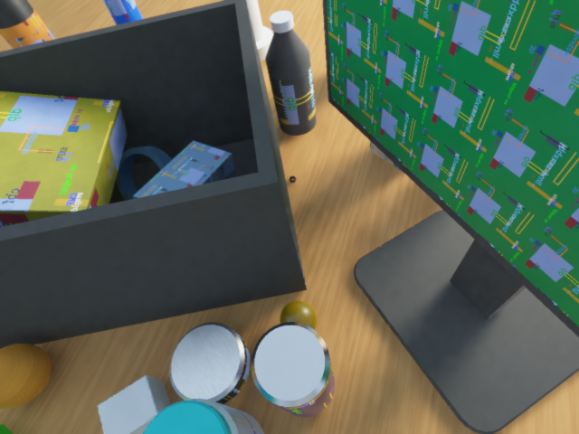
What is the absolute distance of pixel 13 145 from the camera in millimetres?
405

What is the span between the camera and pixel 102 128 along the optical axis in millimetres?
449

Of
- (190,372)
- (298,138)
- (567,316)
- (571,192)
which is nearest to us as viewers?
(571,192)

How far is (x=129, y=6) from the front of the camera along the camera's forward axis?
0.679 m

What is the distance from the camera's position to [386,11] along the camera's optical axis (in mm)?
273

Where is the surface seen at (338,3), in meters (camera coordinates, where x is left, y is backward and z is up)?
(-0.045, -0.323, 0.195)

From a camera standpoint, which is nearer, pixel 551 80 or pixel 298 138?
pixel 551 80

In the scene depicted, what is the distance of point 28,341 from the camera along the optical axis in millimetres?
446

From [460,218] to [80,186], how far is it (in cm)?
39.0

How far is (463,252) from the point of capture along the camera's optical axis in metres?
0.435

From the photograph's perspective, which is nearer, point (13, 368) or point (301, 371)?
point (301, 371)

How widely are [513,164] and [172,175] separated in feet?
1.220

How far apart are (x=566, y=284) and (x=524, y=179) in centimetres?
8.3

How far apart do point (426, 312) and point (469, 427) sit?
0.114 metres

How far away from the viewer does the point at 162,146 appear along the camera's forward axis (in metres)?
0.589

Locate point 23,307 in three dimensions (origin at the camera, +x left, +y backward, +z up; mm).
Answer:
(278, -369, -95)

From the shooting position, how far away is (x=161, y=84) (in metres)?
0.497
